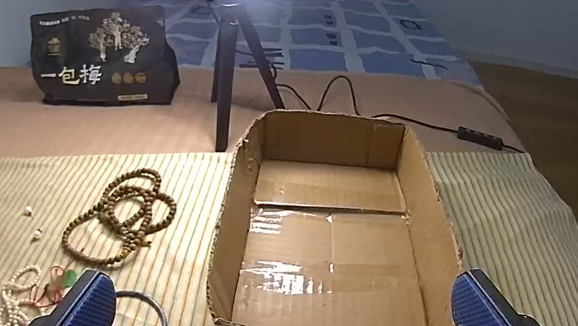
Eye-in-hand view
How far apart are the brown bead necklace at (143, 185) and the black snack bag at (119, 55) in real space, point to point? 22.9 centimeters
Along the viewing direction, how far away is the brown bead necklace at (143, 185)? 42.0 centimeters
